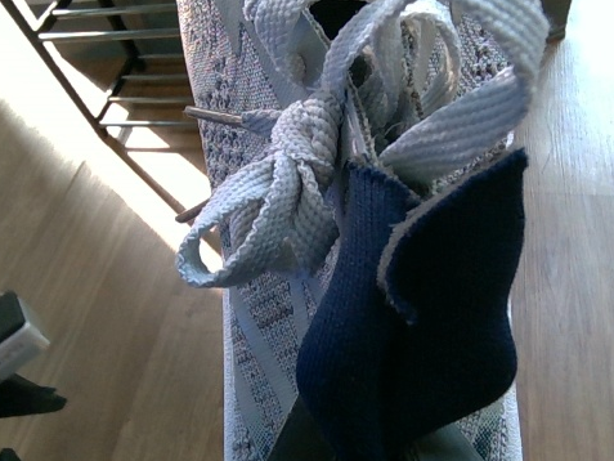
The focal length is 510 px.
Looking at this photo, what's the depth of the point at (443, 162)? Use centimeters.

Looks like 7.0 cm.

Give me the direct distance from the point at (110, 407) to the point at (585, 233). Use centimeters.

62.0 cm

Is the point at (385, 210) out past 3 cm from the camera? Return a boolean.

true

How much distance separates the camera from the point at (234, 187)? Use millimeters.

Roughly 81 mm from the viewpoint.

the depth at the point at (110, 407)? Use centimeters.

About 60.4 cm from the camera.

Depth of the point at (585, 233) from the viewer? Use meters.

Close to 0.636 m.

